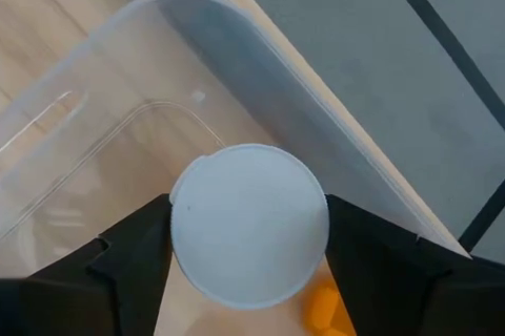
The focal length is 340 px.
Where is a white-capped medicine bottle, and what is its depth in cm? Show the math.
Position in the image: (246, 219)
Edges: (247, 144), (252, 307)
Apparent size = √((252 - 247)² + (307 - 144)²) = 163 px
Real size ≈ 4.6 cm
Distance = focal length × real size / apparent size = 340 × 4.6 / 163 = 9.6 cm
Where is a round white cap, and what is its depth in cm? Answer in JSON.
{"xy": [199, 205], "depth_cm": 9.6}
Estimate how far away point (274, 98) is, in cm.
17.4
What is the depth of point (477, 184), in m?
1.006
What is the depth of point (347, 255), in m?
0.087
